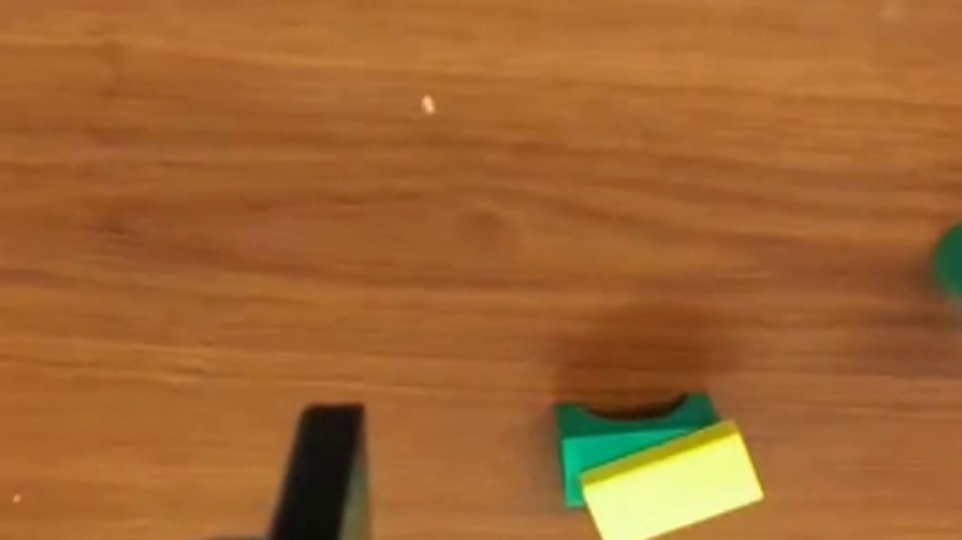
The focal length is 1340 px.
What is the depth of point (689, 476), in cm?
50.5
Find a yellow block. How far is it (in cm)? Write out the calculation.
Position in the image: (686, 482)
Endpoints: (593, 515), (749, 457)
Size in the image = sqrt((749 - 593)^2 + (515 - 457)^2) = 166 px
Real size: about 6.4 cm
Distance = focal length * real size / size in the image = 1340 * 6.4 / 166 = 51.7 cm
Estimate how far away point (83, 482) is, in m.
0.536
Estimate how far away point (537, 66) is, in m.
0.478
